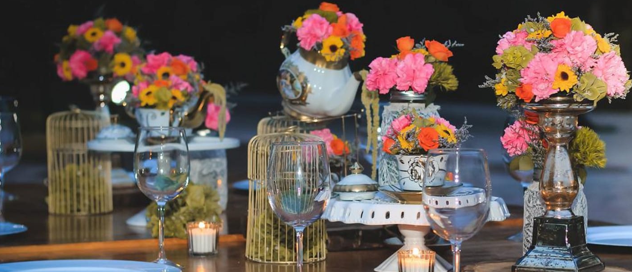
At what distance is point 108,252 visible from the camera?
3.47 metres

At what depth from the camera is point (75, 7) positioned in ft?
27.8

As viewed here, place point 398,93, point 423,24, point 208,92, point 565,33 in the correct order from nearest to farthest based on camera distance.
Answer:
point 565,33, point 398,93, point 208,92, point 423,24

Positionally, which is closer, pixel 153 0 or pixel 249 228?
pixel 249 228

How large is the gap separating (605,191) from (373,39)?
199cm

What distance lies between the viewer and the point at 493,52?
8.28 meters

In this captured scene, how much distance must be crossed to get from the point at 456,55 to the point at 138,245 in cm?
522

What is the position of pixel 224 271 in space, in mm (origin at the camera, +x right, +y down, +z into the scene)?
(-248, 367, 2957)

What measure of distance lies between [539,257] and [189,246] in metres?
1.24

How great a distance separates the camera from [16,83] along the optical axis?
8.54 metres

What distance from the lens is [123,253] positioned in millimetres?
3424

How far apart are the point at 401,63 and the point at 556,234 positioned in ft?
2.31

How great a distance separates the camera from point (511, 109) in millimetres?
2552

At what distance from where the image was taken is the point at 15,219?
4277mm

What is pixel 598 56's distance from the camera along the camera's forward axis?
2.36 meters

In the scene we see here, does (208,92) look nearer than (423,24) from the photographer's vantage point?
Yes

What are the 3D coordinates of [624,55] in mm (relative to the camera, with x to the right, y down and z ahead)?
(2666, -695, 9485)

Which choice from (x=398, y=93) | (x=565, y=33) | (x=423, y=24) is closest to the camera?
(x=565, y=33)

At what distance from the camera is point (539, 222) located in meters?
2.43

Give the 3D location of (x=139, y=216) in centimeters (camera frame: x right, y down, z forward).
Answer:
(-67, 30, 413)

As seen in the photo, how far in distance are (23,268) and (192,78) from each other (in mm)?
1941

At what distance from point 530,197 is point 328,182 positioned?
764 millimetres

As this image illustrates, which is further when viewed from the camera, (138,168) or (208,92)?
(208,92)
